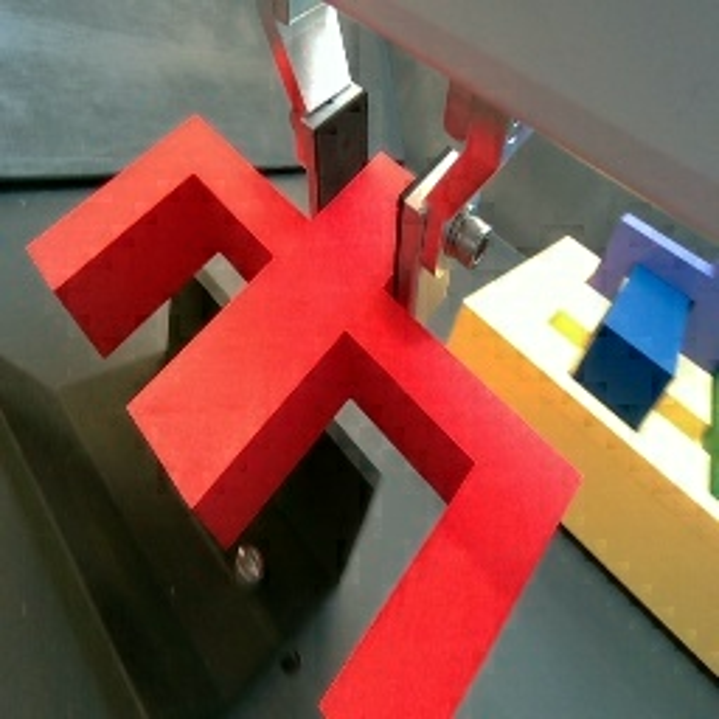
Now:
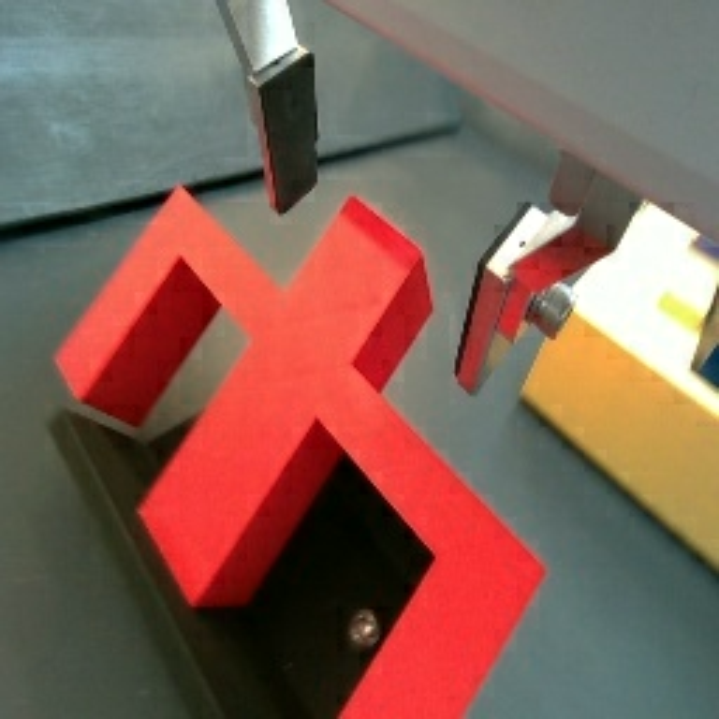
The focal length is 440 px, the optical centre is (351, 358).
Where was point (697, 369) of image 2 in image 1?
[573, 371]
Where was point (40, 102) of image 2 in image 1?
out of view
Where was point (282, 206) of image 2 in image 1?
moved
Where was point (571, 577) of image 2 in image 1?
hidden
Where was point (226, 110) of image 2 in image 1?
[172, 110]
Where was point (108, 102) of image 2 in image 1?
[50, 81]
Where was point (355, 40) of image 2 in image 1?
hidden
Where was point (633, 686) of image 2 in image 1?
[500, 639]
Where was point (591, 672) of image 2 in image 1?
hidden
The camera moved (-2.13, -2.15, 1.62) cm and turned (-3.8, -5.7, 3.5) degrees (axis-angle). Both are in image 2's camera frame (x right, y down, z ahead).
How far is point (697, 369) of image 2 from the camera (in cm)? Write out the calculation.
Match in image 1: (573, 371)
Lens distortion: small
With the camera's turn undone = (573, 371) rotated by (3.8, 5.7, -3.5) degrees = (631, 326)
Shift in x = 631 - 697 = -66 px
Pixels from centre = 631 - 351 = 280 px
Depth = (focal length * move right - pixels from centre * move ahead) / shift = (440 * (-2.13) - 280 * 1.62) / (-66) = (-937.2 - 453.6) / (-66) = -1390.8 / (-66) = 21.1 cm
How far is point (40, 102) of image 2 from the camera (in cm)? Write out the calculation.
Match in image 1: out of view, so can't triangulate
Depth ~ 25.2 cm
